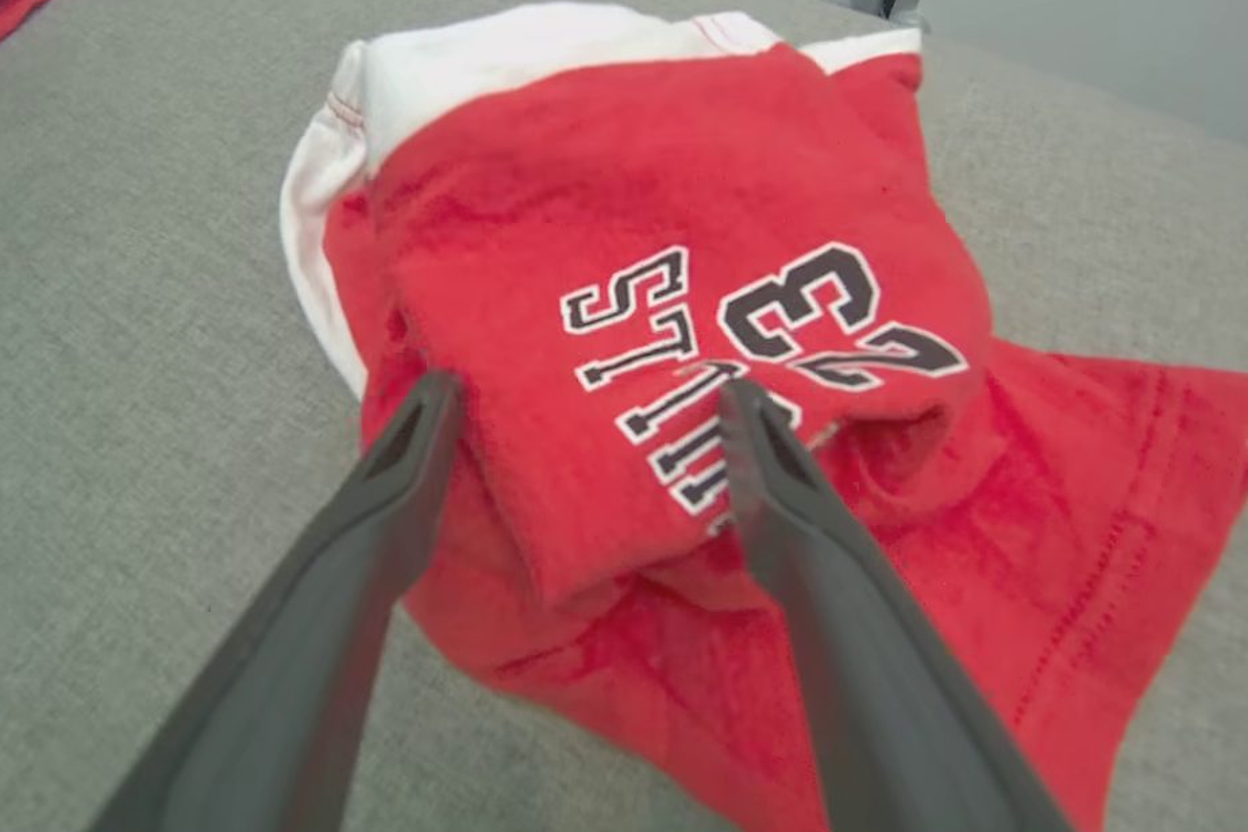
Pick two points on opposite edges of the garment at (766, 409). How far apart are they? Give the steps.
Physical span ≈ 21.1 cm
Opposite edges: (282, 203), (1199, 593)
Apparent span = sqrt((1199 - 282)^2 + (593 - 203)^2) = 996 px
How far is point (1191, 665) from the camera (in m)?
0.127
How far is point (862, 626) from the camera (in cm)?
6.6
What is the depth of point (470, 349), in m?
0.111
